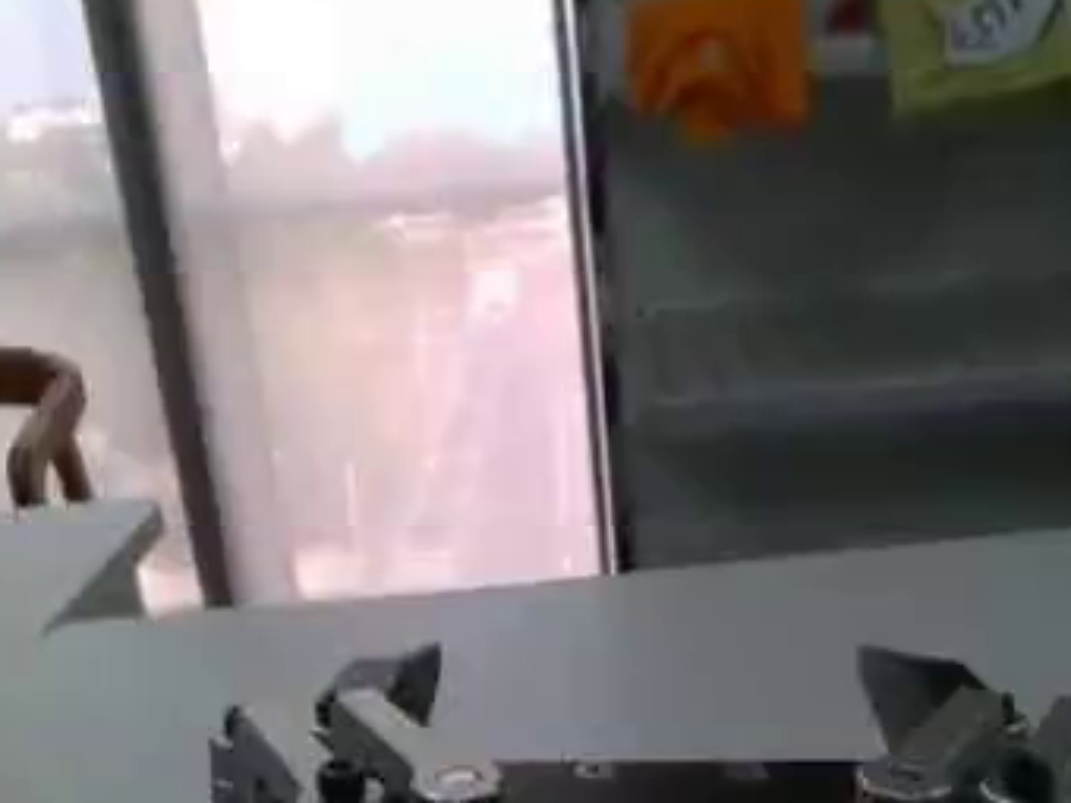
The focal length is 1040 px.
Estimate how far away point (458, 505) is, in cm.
181.6
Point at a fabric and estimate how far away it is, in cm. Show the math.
Location: (722, 33)
Edges: (628, 59), (807, 59)
Span in the image = 807 - 628 = 179 px
True span ≈ 18.1 cm
Distance = focal length * true span / span in the image = 1040 * 18.1 / 179 = 105.2 cm
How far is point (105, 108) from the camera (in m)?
1.628
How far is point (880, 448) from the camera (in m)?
1.543
